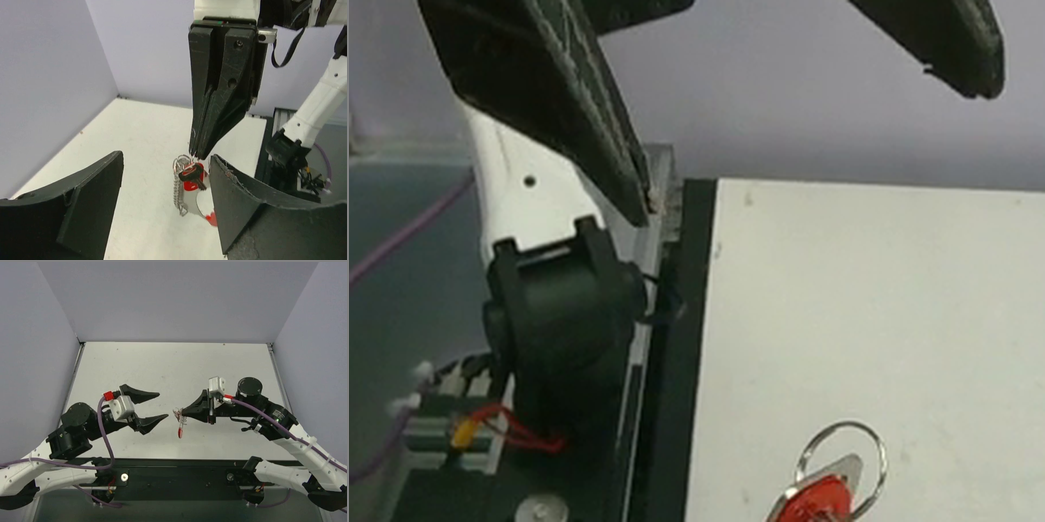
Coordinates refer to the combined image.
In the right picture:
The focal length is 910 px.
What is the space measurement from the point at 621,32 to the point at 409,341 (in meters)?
0.286

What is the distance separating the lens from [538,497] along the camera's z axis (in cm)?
54.4

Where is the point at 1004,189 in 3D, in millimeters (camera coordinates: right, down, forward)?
(289, -66, 821)

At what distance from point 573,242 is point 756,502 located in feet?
0.623

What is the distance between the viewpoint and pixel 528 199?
51.1 cm

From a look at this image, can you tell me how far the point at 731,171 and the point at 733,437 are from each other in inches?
11.92

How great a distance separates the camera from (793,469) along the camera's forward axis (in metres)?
0.569

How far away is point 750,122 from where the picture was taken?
0.794 m

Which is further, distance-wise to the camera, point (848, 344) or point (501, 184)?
point (848, 344)

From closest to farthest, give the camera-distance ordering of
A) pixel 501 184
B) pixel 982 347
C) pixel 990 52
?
pixel 990 52 < pixel 501 184 < pixel 982 347

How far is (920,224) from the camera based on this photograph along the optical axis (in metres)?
0.721

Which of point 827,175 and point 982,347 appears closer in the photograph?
point 982,347

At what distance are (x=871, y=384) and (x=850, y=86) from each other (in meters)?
0.280

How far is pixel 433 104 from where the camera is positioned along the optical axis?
30.71 inches

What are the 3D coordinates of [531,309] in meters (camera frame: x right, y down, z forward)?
(-0.085, 0.024, 0.498)

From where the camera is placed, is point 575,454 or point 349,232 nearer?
point 575,454

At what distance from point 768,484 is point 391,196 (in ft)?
1.281

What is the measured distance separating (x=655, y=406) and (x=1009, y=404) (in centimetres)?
23.2

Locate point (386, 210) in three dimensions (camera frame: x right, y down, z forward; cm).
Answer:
(-24.0, -4.2, 74.3)

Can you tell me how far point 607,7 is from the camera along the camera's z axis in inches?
7.86

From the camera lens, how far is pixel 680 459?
58.0 centimetres

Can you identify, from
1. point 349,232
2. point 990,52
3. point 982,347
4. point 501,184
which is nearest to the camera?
point 990,52

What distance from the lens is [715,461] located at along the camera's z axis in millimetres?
578
